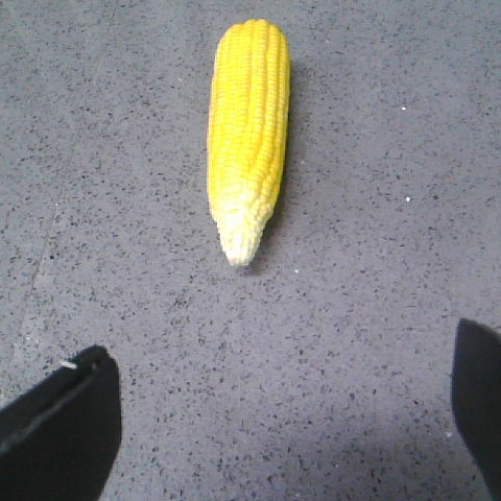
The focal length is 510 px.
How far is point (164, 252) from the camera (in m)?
0.304
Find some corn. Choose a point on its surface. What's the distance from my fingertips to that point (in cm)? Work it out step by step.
Where the fingertips would meet: at (292, 379), depth: about 11.7 cm
Corn: at (252, 73), depth: about 32.2 cm
Forward = object depth - fingertip depth = 32.2 - 11.7 = 20.5 cm
Right of the fingertips: about -2.0 cm
Down from the fingertips: about -13.5 cm
Straight-line distance = sqrt(forward^2 + right^2 + down^2) = sqrt(20.5^2 + (-2.0)^2 + (-13.5)^2) = 24.6 cm
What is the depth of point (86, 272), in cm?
29.6
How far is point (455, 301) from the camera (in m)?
0.285
